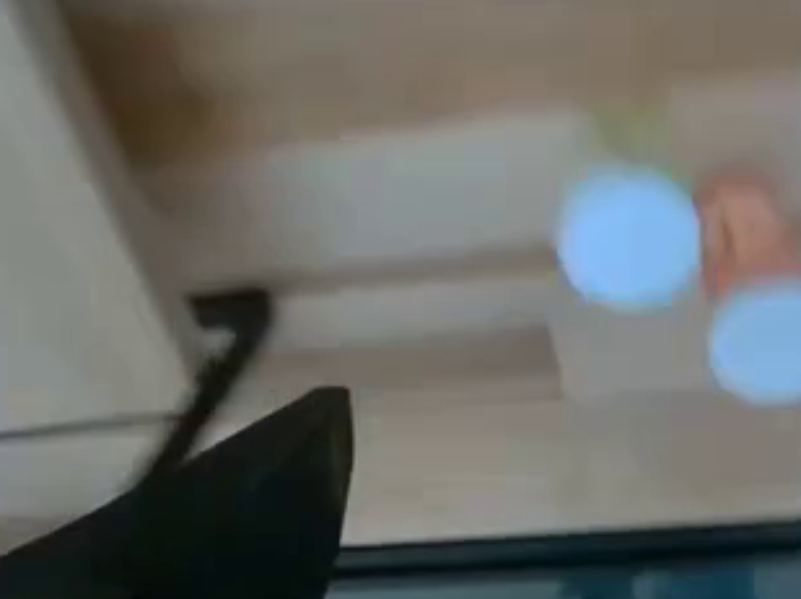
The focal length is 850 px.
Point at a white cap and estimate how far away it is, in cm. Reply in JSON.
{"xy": [628, 226], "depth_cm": 15.5}
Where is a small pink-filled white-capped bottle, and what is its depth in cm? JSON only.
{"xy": [778, 317], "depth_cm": 15.8}
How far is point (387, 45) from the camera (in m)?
0.201
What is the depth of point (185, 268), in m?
0.238
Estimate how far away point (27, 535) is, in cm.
30.2
